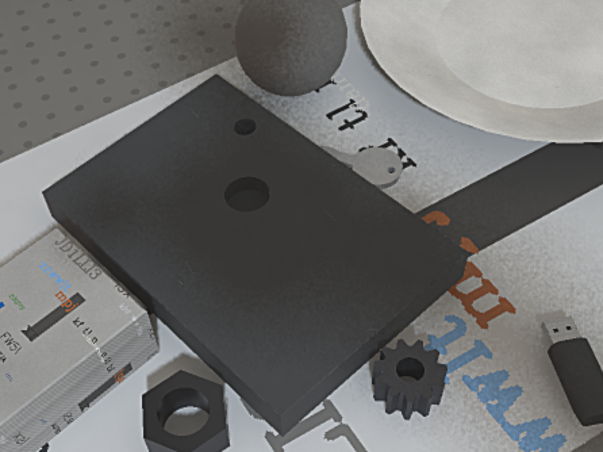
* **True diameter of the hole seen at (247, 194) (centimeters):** 2.1 centimetres
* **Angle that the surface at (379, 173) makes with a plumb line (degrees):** 90°
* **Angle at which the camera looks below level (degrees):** 51°
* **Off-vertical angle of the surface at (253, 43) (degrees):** 26°
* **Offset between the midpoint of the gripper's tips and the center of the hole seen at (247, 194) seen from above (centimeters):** 21.8 centimetres
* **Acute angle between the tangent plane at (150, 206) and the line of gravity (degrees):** 90°
